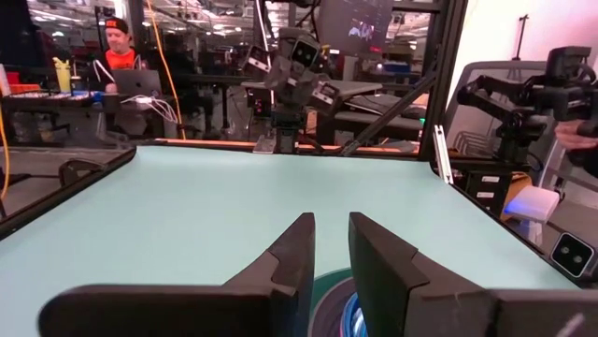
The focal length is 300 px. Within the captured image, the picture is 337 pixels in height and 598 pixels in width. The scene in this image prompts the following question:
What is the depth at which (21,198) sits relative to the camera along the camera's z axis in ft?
6.943

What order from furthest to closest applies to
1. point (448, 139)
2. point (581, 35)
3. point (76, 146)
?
point (76, 146), point (581, 35), point (448, 139)

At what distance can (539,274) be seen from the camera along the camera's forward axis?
1.241 ft

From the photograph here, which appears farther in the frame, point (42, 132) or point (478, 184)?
point (42, 132)

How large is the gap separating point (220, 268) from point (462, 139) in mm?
1363

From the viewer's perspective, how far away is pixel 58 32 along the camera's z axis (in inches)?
121.79

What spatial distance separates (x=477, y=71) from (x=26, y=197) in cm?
292.6

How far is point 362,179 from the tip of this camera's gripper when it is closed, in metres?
0.550

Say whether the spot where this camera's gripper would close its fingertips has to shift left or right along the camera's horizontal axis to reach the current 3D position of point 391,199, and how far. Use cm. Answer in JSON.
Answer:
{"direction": "right", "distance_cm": 15.6}

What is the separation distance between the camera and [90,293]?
3.4 centimetres

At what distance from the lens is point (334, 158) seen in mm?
766

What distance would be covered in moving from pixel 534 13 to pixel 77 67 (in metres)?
4.071

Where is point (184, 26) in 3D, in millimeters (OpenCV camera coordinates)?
(-1303, -1609, 3339)

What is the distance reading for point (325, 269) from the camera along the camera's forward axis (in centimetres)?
36.3

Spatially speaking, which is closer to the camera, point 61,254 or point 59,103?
point 61,254

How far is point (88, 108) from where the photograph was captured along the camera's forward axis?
179.2 cm

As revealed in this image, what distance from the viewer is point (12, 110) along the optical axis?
1.755 meters

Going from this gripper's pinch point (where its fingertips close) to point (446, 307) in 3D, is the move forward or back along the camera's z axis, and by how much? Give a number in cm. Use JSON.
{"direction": "back", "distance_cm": 6.3}

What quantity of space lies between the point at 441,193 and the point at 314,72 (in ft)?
1.135

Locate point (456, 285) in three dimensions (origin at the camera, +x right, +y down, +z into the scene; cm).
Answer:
(3.0, 2.2, 5.7)

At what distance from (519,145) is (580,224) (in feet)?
7.895

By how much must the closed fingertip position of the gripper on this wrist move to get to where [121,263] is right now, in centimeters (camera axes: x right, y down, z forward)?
(-22.3, 8.9, 24.4)

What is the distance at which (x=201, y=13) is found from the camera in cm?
334.1

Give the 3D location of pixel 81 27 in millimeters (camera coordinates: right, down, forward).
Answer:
(-2299, -1503, 3127)

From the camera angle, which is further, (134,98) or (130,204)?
(134,98)

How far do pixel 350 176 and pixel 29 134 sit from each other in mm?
3881

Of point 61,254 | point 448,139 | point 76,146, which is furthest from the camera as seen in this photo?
point 76,146
